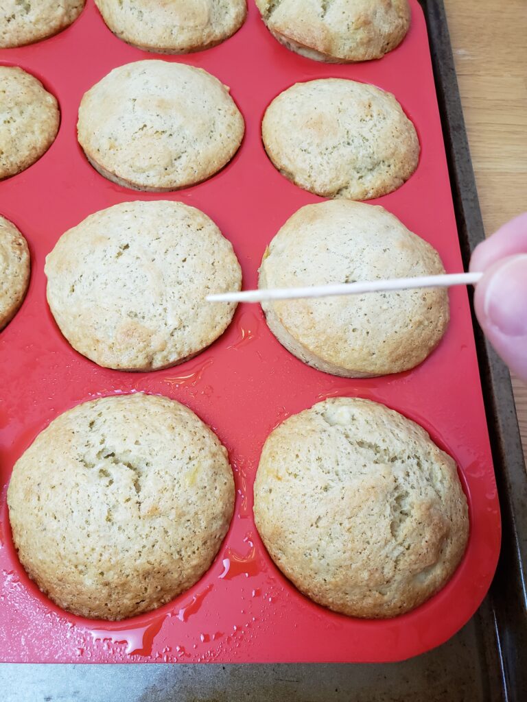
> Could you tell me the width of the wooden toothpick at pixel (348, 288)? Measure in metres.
0.002 metres
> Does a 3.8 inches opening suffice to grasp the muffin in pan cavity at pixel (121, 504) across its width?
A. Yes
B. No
A
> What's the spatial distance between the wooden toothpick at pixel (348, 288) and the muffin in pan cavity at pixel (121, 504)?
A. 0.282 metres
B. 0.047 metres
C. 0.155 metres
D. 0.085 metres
D
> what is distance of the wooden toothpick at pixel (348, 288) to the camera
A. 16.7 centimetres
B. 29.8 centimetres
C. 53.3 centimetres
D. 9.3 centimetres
A
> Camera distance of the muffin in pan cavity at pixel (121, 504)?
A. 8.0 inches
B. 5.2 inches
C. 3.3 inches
A
